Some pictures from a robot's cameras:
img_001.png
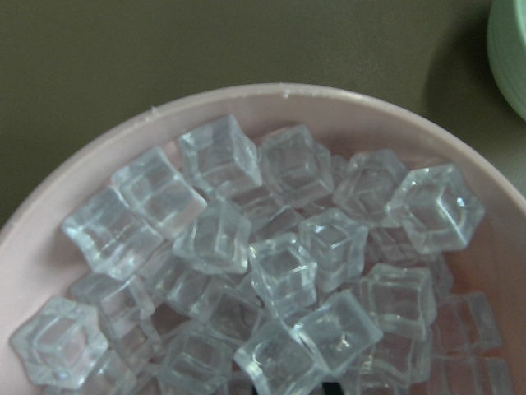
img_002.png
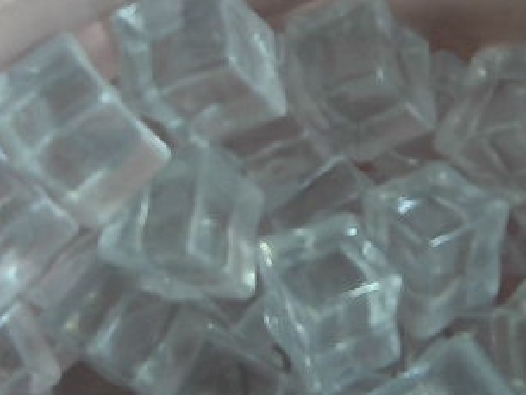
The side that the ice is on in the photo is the left.
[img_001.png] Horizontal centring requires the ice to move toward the right.
